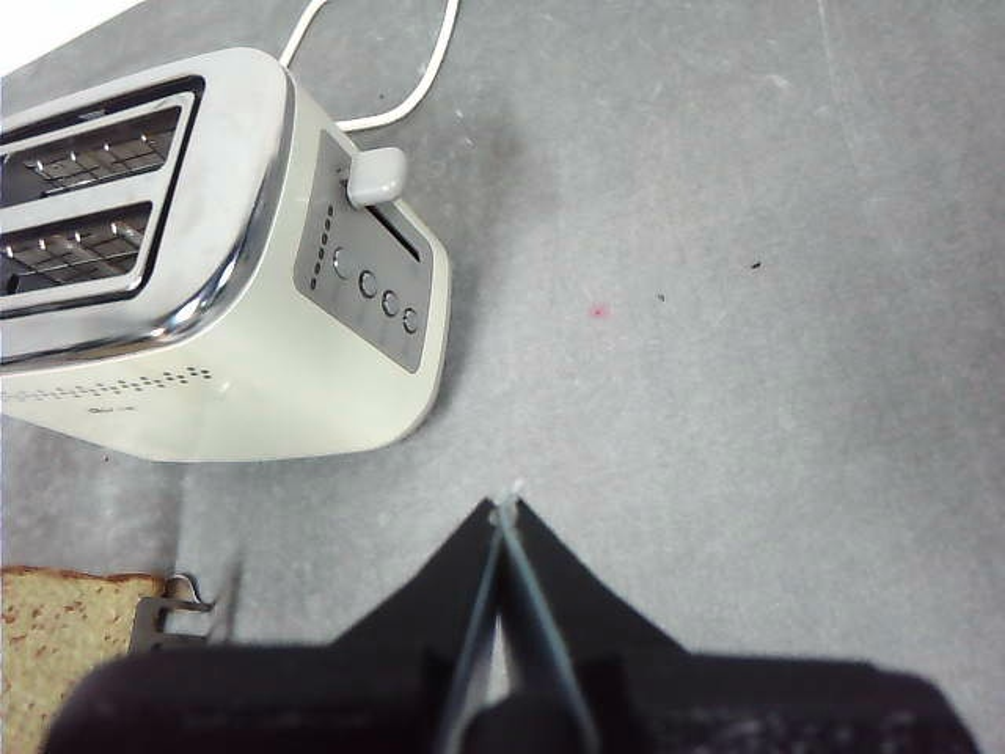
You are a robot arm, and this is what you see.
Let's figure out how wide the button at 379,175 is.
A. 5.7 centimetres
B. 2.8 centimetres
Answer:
B
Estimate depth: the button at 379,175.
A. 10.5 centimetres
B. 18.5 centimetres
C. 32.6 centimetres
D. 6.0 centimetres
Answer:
C
